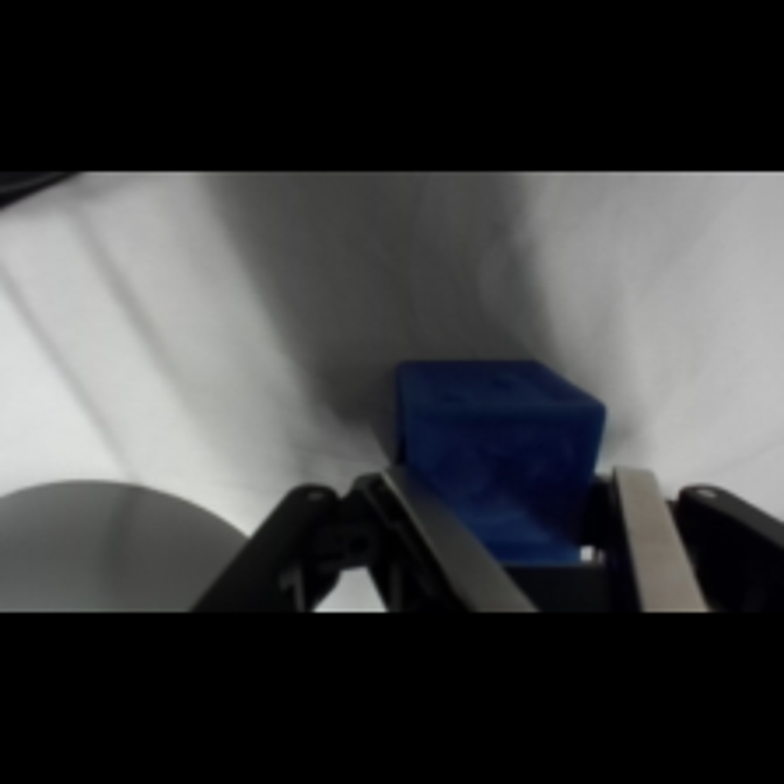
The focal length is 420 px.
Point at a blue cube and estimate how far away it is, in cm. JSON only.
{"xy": [509, 446], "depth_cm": 11.6}
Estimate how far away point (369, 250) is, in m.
0.15
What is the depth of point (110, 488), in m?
0.17
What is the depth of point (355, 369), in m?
0.16
